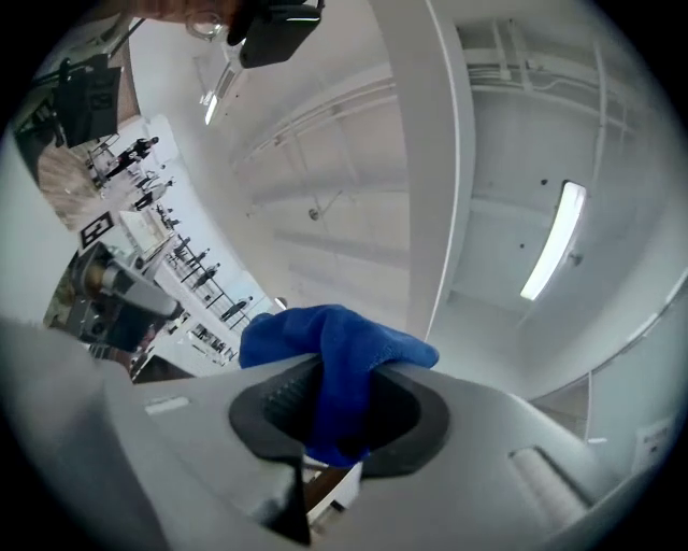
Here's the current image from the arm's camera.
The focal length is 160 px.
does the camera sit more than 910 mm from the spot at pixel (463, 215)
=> Yes.
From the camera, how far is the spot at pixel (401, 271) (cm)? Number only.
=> 303.9
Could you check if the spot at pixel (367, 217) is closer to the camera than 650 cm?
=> Yes.
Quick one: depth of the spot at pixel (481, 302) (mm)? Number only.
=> 2489
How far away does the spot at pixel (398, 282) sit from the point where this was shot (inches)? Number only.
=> 128.9
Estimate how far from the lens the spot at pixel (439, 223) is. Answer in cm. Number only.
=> 69.9
